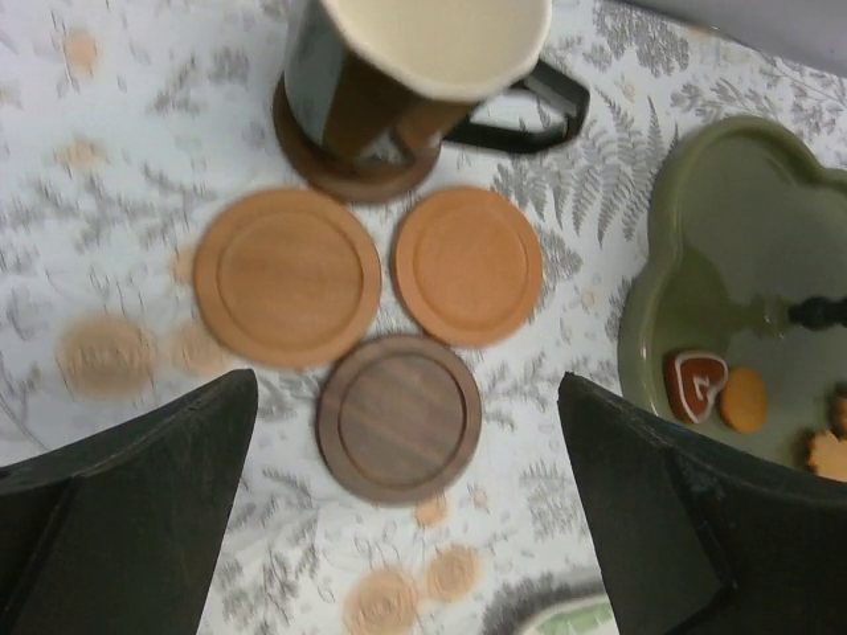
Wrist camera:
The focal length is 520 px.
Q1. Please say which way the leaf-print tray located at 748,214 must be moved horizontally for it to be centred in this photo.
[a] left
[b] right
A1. [a]

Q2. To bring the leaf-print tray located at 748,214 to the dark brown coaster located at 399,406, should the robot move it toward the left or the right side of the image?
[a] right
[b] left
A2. [b]

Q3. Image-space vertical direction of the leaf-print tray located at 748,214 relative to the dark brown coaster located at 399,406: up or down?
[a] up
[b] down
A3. [a]

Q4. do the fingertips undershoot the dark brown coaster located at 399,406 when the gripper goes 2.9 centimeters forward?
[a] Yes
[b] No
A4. [a]

